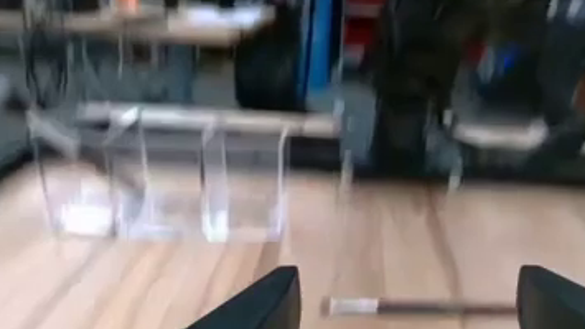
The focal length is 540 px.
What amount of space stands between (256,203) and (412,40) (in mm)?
192

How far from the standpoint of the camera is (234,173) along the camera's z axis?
433 millimetres

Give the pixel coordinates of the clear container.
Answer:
(162, 181)

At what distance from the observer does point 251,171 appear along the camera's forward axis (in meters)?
0.419

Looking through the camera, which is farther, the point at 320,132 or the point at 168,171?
the point at 320,132

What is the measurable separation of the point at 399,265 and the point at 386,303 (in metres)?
0.048

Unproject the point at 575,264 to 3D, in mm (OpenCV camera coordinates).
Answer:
(219, 77, 383)

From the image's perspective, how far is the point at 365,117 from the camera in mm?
605

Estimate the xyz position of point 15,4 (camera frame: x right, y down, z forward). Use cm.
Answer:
(-86.2, -50.3, 184.2)

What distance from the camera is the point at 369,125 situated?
581 mm

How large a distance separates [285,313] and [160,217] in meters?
0.355

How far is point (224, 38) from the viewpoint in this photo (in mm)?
1745

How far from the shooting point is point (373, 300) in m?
0.345

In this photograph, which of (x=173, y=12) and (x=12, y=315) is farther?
(x=173, y=12)

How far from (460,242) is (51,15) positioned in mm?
1694

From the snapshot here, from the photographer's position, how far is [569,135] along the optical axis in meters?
0.498

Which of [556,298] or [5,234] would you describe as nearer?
[556,298]

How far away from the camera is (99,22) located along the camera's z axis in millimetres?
1778
